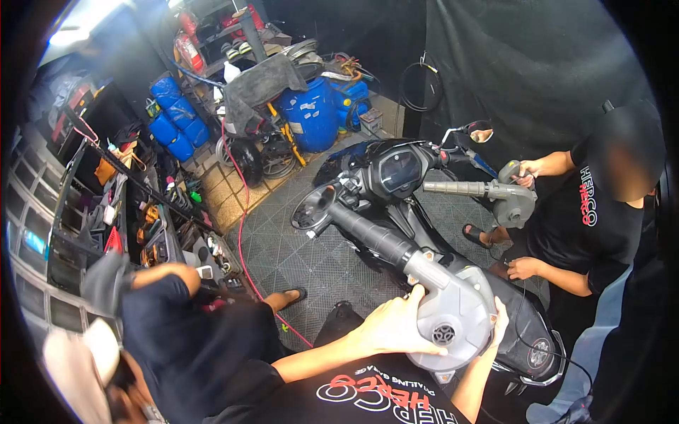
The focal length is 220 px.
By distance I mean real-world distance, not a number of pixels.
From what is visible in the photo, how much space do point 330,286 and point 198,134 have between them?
250.5 cm

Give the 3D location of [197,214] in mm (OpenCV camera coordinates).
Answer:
(-1341, 51, 1713)

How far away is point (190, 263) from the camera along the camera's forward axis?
117.1cm

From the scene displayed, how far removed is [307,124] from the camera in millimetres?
1665

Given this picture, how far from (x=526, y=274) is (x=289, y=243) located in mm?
1554

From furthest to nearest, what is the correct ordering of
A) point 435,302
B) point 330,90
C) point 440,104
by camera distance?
point 330,90, point 440,104, point 435,302

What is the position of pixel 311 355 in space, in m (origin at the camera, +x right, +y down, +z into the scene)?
(-0.051, 0.254, 0.312)

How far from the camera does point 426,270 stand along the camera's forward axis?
33.2 centimetres

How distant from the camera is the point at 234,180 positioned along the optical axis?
212.6cm

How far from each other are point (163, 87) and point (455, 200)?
10.580ft

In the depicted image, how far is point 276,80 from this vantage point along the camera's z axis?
1.154m

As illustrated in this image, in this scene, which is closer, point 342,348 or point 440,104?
point 342,348

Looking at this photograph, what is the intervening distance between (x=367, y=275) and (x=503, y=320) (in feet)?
4.100

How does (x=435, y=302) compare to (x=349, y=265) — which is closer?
(x=435, y=302)

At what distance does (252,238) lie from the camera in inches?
67.13

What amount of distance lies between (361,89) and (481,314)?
1.937m

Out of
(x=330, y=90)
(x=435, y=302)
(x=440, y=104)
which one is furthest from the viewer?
(x=330, y=90)

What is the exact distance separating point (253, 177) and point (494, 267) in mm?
1985

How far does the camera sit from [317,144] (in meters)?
1.959

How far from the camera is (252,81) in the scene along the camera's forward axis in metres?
1.084

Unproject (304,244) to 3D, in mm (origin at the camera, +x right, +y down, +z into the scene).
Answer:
(-282, 275, 1654)

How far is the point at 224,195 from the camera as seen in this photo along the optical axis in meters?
1.985
